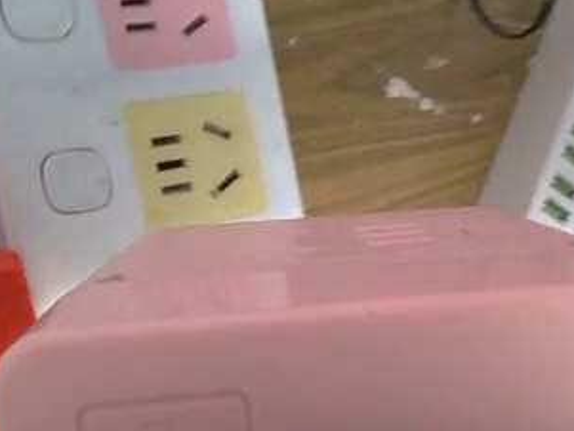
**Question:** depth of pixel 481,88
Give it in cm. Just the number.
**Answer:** 28.2

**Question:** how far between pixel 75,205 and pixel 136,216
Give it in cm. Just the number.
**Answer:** 1.5

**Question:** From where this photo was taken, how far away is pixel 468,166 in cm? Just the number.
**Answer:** 27.8

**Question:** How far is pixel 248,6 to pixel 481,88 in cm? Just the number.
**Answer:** 11.0

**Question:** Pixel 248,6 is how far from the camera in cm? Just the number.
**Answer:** 21.2

